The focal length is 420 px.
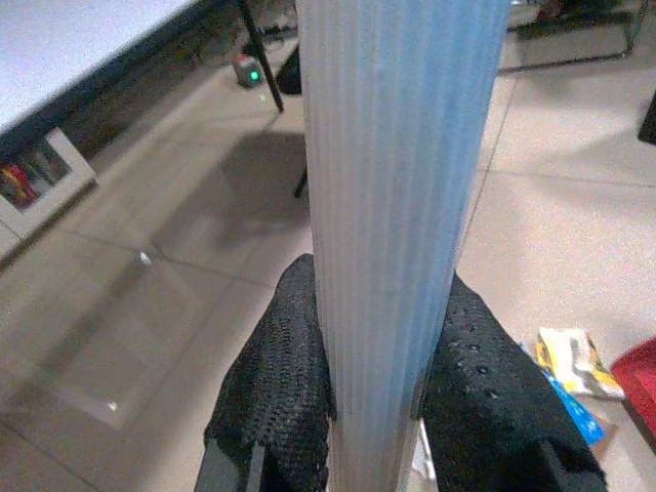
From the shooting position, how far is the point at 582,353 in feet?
2.41

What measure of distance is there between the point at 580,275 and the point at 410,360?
3.103 feet

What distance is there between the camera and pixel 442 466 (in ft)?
0.23

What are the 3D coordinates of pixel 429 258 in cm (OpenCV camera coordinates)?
(1.3, 0.2, 5.6)

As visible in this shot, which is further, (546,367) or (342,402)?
(546,367)

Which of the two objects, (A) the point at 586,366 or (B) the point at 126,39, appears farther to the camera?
(A) the point at 586,366

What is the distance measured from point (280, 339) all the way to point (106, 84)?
0.47 meters

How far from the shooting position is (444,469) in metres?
0.07

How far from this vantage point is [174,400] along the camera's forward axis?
87.9cm

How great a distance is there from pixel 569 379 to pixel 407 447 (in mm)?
764

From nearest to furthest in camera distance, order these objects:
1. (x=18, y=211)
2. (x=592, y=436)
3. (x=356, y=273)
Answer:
(x=356, y=273)
(x=592, y=436)
(x=18, y=211)

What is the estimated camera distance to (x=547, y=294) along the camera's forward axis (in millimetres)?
852

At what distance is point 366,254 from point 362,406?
0.100ft

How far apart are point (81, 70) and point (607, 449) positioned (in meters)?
0.88

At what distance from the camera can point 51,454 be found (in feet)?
2.82

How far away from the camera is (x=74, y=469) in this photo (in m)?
0.83

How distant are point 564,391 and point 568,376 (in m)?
0.03

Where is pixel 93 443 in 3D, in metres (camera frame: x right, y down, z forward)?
(-0.493, 0.410, 0.858)

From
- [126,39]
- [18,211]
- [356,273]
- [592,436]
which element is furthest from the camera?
[18,211]

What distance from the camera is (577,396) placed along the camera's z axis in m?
0.71

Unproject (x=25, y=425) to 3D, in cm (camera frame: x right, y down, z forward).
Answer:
(-67.6, 39.9, 91.7)

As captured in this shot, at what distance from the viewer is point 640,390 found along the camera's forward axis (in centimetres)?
65.1

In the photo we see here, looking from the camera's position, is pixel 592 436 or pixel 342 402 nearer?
pixel 342 402
